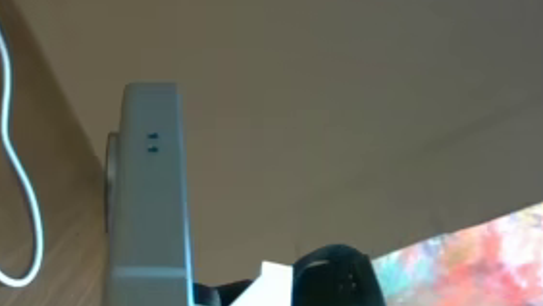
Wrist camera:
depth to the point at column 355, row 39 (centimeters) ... 91.7
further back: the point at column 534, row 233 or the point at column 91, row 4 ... point at column 534, row 233
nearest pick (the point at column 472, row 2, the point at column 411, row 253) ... point at column 472, row 2
